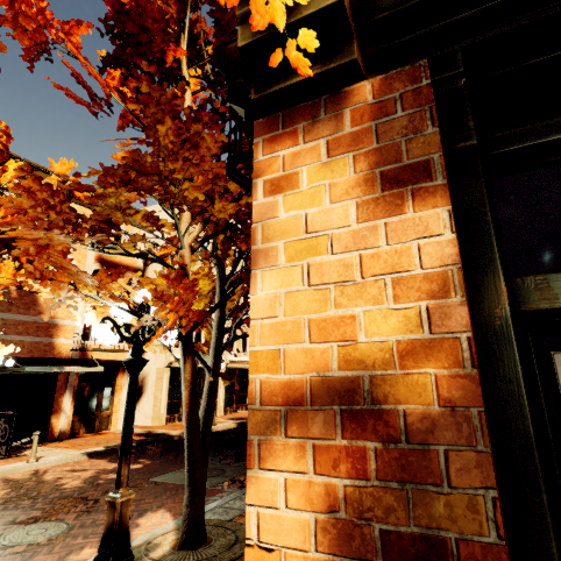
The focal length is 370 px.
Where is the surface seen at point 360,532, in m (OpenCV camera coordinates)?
(0.25, 0.76, 1.18)

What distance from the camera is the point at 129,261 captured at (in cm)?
2195

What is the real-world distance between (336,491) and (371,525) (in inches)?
5.3

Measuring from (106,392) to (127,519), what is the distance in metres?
16.5

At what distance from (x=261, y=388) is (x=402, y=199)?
885 mm

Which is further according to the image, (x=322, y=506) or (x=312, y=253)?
(x=312, y=253)

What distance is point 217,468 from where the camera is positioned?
11288 millimetres

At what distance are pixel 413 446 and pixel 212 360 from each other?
5.85m

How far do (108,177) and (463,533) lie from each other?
474cm

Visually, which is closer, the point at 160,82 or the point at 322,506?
the point at 322,506

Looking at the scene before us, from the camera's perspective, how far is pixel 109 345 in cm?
629

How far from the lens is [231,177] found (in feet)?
11.2

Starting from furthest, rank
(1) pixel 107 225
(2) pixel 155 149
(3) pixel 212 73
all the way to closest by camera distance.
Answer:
(3) pixel 212 73 > (1) pixel 107 225 > (2) pixel 155 149

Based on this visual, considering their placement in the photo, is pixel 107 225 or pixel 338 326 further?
pixel 107 225

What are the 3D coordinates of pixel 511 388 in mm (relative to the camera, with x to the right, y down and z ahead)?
(715, 328, 1122)

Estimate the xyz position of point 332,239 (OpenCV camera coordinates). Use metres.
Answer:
(0.21, -0.17, 1.44)

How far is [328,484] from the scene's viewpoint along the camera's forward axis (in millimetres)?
1261

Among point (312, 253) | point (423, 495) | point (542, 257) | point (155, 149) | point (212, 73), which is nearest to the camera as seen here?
point (423, 495)

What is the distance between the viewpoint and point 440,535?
3.52 feet

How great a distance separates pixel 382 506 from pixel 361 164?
118cm

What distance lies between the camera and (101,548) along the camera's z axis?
530 cm

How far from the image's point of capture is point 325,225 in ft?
4.80

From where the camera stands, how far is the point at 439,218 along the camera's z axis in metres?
1.24
